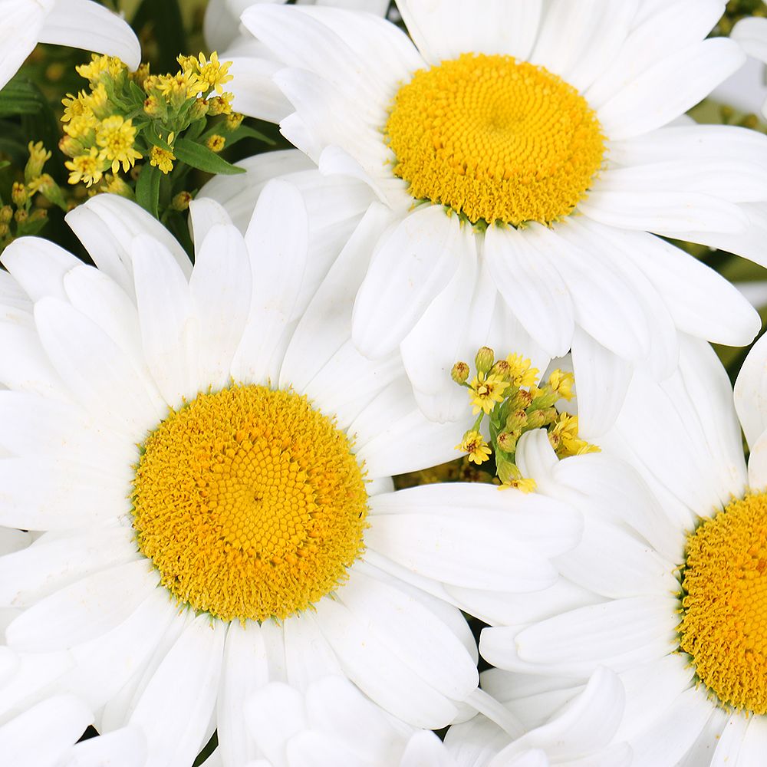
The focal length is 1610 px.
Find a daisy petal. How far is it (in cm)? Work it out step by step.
Position in the image: (406, 278)
Edge pixels: (360, 350), (447, 216)
Size in pixels = sqrt((447 - 360)^2 + (350 - 216)^2) = 160 px
Actual size ≈ 1.8 cm
Depth = focal length * actual size / size in pixels = 1610 * 1.8 / 160 = 18.1 cm
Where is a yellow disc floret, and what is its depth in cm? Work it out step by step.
Position in the image: (249, 502)
Edge pixels: (169, 417), (332, 590)
Size in pixels = sqrt((332 - 169)^2 + (590 - 417)^2) = 238 px
Actual size ≈ 2.7 cm
Depth = focal length * actual size / size in pixels = 1610 * 2.7 / 238 = 18.3 cm
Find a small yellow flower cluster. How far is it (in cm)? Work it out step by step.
Position in the image: (140, 117)
Edge pixels: (60, 148), (231, 79)
Size in pixels = sqrt((231 - 60)^2 + (148 - 79)^2) = 184 px
Actual size ≈ 2.0 cm
Depth = focal length * actual size / size in pixels = 1610 * 2.0 / 184 = 17.5 cm
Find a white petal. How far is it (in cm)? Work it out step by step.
Position in the image: (472, 535)
Edge pixels: (371, 525), (572, 544)
Size in pixels = sqrt((572 - 371)^2 + (544 - 525)^2) = 202 px
Actual size ≈ 2.4 cm
Depth = focal length * actual size / size in pixels = 1610 * 2.4 / 202 = 19.1 cm
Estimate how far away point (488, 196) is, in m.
0.19
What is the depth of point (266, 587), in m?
0.19
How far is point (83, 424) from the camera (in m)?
0.18
